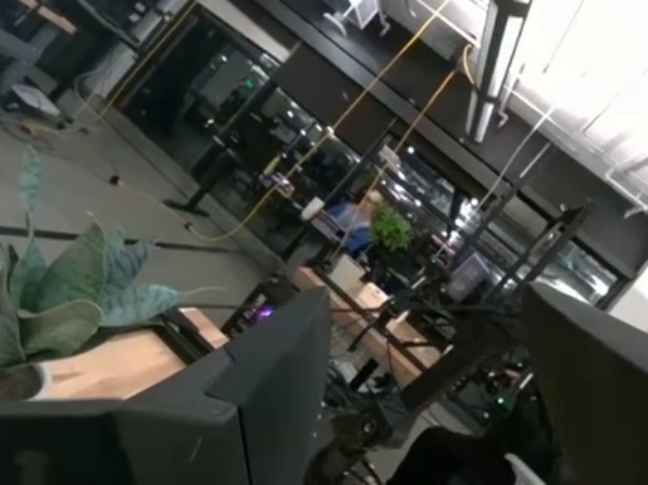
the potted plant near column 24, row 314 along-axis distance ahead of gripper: 21.9 cm
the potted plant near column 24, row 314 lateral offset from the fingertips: 28.0 cm left
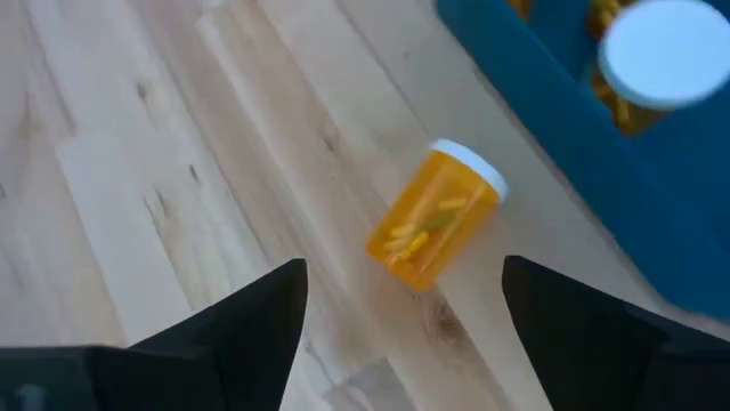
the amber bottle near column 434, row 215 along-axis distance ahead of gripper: 6.6 cm
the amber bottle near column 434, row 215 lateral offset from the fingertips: 2.0 cm right
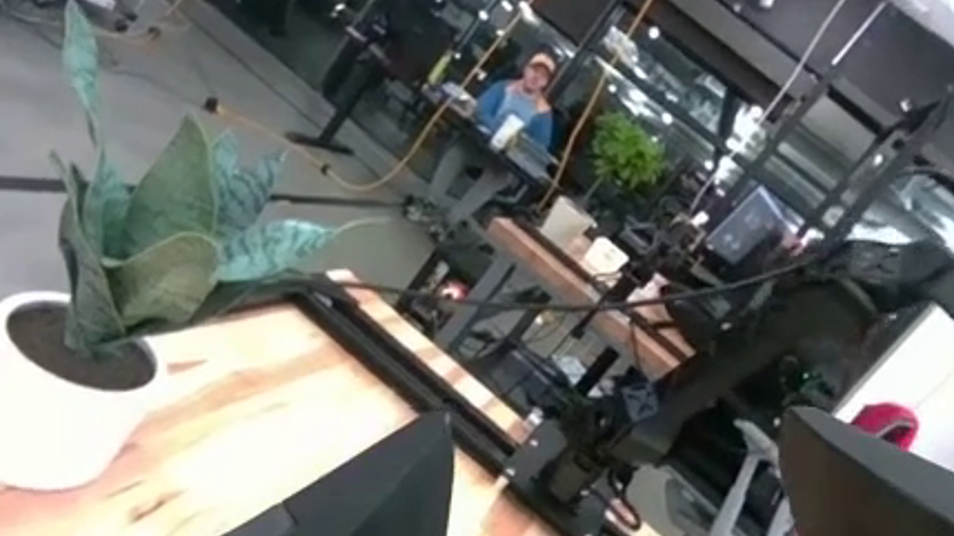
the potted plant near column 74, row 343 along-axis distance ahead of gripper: 29.0 cm
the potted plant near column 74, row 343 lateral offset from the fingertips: 28.9 cm left
